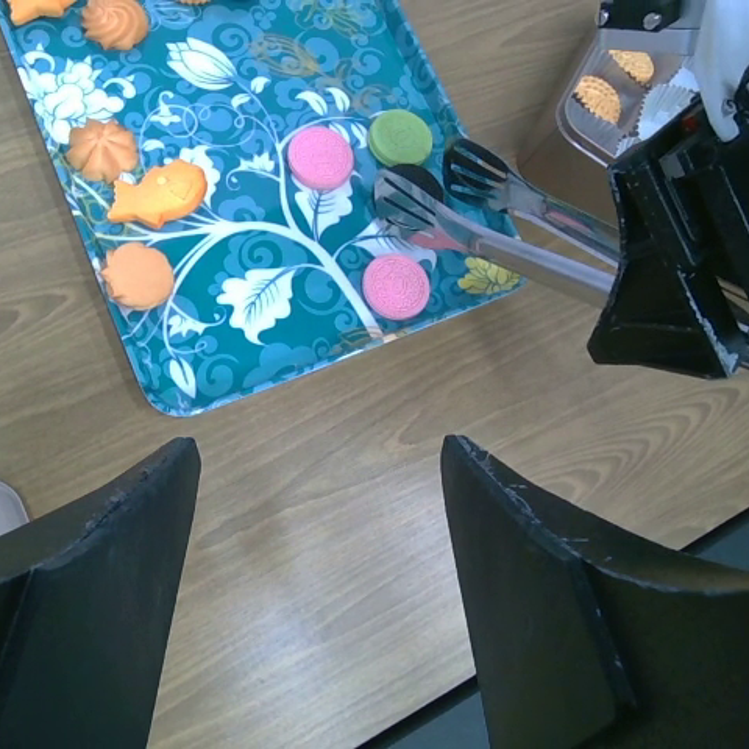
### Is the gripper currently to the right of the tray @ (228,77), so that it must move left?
Yes.

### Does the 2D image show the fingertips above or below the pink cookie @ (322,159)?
Below.

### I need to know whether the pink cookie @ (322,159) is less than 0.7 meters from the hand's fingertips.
Yes.

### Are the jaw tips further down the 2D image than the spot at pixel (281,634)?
No.

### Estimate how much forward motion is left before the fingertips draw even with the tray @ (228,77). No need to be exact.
33 centimeters.

